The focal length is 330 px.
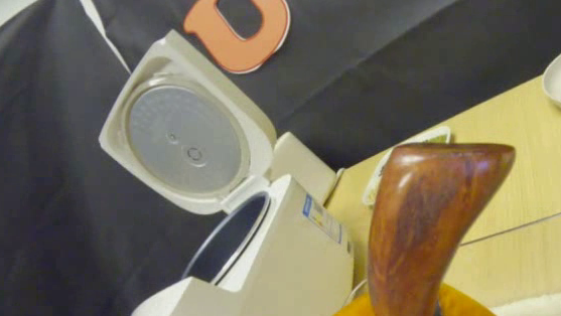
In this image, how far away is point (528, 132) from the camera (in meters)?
0.329

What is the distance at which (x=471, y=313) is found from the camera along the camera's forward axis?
0.307 ft

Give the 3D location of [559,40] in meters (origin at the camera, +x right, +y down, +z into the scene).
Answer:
(0.482, -0.260, 0.391)

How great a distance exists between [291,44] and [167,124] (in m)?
0.407

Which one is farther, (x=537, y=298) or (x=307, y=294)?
(x=307, y=294)

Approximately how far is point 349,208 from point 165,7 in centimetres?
82.9

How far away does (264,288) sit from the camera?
26.7cm

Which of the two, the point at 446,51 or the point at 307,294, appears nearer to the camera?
the point at 307,294

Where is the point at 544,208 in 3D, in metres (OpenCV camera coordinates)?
(0.241, 0.058, 0.226)

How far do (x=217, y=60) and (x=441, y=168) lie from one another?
2.848ft

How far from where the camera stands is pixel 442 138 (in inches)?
19.07

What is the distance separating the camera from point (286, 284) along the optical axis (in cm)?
28.3

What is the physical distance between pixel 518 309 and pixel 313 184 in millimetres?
524

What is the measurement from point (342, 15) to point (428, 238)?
655 mm

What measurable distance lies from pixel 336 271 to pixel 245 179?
0.205m

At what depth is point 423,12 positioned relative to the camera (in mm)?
524

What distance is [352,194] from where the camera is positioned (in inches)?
23.83

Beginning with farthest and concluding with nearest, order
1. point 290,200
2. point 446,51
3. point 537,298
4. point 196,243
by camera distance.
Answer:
point 196,243 → point 446,51 → point 290,200 → point 537,298

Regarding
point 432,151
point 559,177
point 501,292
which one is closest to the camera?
point 432,151

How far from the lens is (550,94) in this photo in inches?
12.31

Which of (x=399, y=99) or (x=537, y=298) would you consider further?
(x=399, y=99)

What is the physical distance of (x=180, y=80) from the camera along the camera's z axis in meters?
0.388

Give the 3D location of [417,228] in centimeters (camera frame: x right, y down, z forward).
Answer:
(3.2, 2.0, 7.1)
